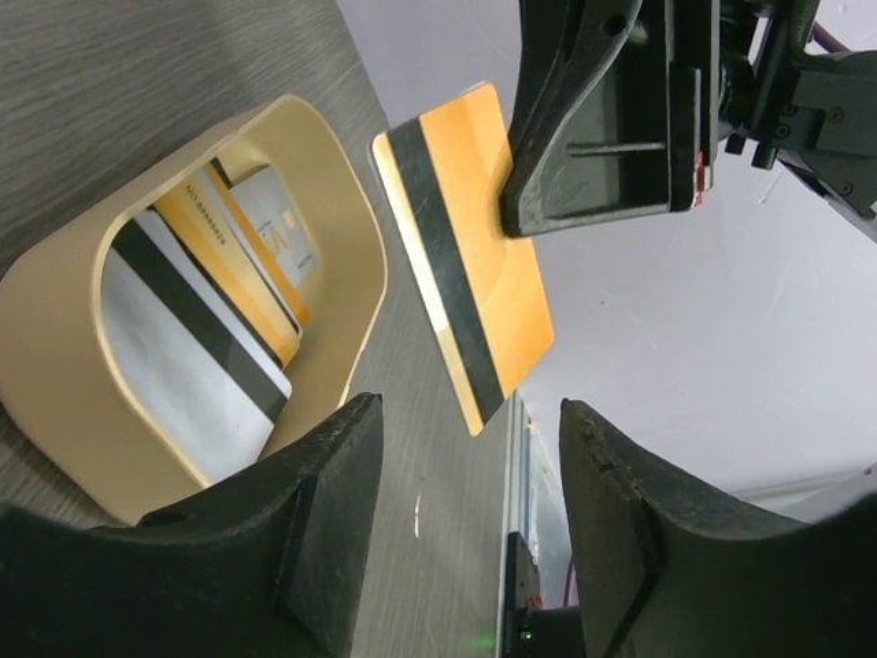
<question>how far to the gold credit card at (x=443, y=154) from the fingertips
Give it in cm. A rough figure will do.</question>
<answer>6 centimeters</answer>
